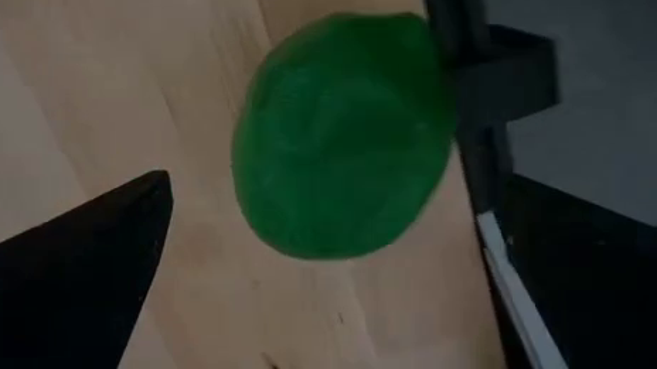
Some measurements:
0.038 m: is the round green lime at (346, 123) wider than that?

Yes.

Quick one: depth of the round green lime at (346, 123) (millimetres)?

124 mm.

